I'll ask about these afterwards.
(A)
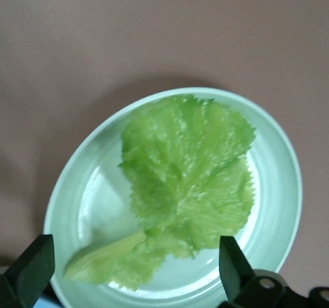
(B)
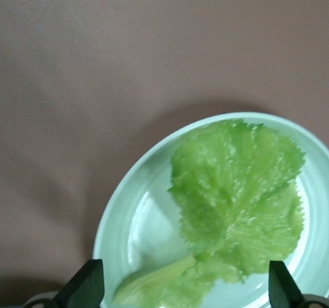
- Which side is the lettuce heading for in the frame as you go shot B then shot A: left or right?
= left
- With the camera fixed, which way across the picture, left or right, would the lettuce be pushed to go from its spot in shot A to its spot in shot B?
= right
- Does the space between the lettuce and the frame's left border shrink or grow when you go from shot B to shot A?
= shrink
